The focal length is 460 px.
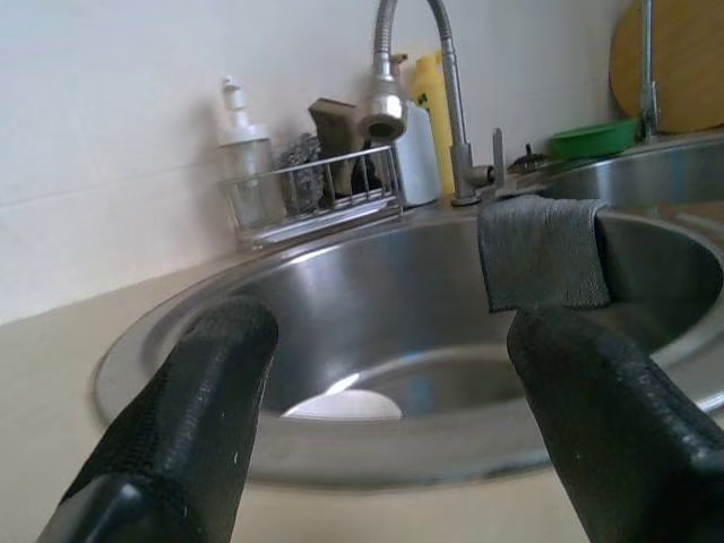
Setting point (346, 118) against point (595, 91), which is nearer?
point (346, 118)

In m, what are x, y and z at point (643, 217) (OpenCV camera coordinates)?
(0.227, -0.043, 0.370)

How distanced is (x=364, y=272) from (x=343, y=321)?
0.061 metres

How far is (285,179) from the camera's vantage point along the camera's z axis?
0.515 meters

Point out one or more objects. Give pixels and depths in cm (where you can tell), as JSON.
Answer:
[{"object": "grey cloth", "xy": [542, 250], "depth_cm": 45.4}, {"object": "curved tap", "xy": [450, 85], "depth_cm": 53.9}, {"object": "wire rack", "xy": [311, 192]}, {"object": "pump bottle", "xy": [243, 153], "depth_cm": 49.2}]

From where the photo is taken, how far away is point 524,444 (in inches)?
4.74

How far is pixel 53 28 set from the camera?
44.0 centimetres

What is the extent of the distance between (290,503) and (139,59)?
0.505 metres

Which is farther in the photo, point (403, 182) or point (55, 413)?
point (403, 182)

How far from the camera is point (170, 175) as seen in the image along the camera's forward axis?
1.659ft

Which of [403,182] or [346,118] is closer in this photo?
[346,118]

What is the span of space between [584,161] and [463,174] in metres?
0.275

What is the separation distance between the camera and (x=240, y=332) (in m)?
0.082

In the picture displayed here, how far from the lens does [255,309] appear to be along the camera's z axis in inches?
3.66

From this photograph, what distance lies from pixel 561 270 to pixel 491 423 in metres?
0.349

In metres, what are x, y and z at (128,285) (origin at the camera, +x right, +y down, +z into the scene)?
(-0.258, 0.017, 0.497)

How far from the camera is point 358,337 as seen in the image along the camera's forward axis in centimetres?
49.7

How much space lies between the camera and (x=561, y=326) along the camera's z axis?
84 millimetres
